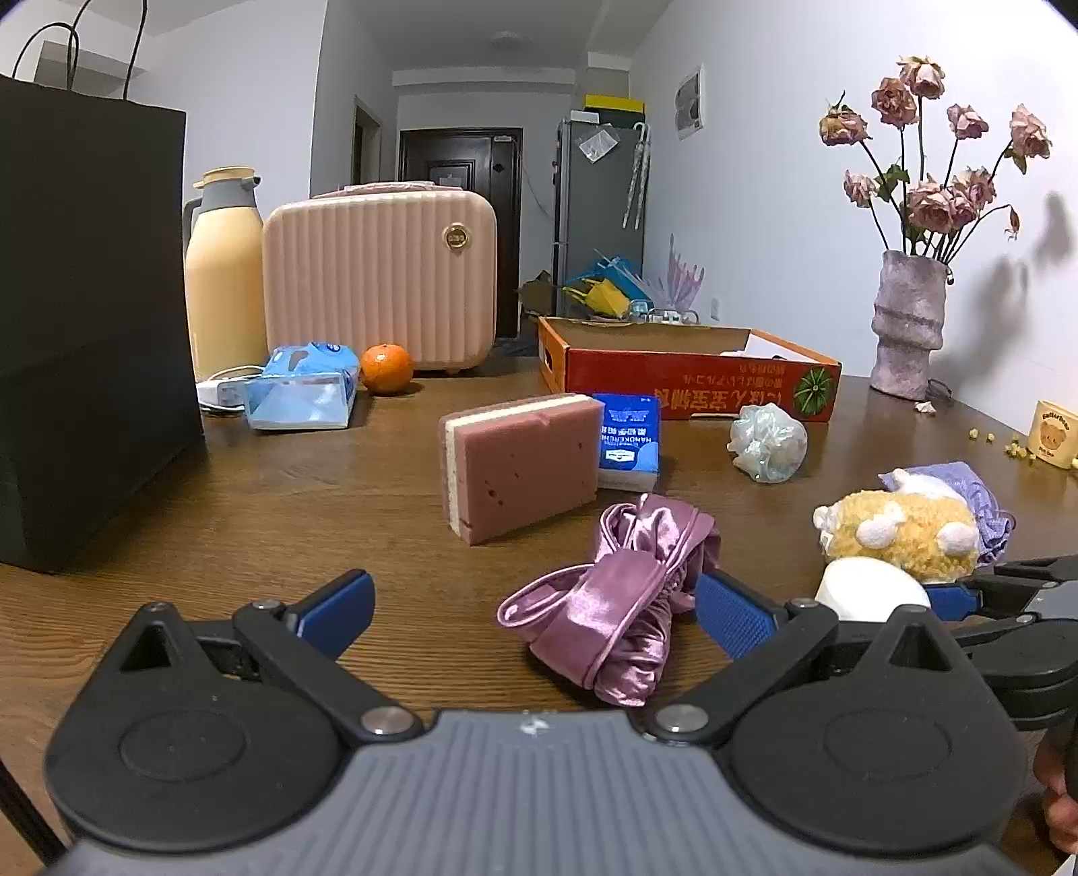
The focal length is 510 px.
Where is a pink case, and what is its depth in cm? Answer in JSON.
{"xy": [378, 277], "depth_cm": 57.3}
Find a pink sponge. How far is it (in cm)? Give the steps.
Pixel: (519, 465)
Edge pixels: (514, 401), (535, 523)
Span in the image = √((535 - 514)² + (523 - 401)²) = 124 px
Real span ≈ 7.7 cm
Distance from the camera = focal length × real span / span in the image = 510 × 7.7 / 124 = 31.7 cm
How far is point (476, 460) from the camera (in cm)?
27.1
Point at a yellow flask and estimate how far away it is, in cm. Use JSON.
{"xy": [223, 284], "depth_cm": 55.9}
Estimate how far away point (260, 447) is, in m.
0.408
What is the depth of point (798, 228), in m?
1.322
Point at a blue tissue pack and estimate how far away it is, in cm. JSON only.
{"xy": [630, 439], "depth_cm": 35.5}
